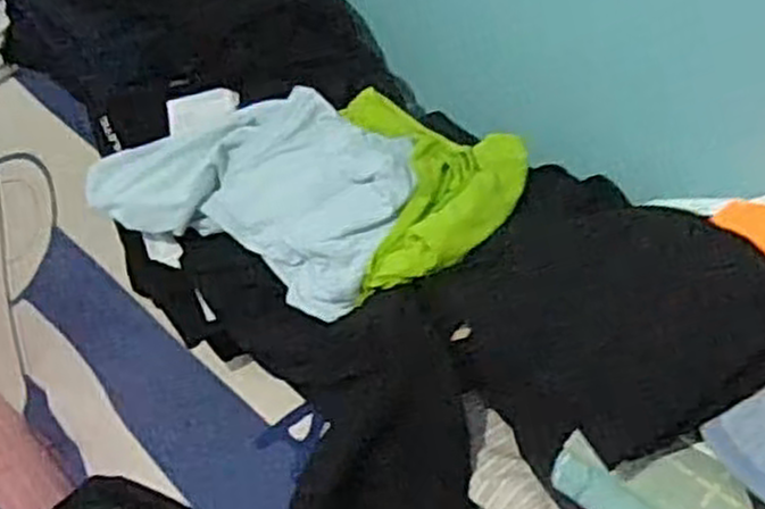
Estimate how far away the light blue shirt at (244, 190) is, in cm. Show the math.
Opposite edges: (88, 171), (361, 298)
Physical size: about 26.0 cm
Size in the image = sqrt((361 - 88)^2 + (298 - 171)^2) = 301 px
Focal length: about 900 px
Distance from the camera = focal length * physical size / size in the image = 900 * 26.0 / 301 = 77.7 cm
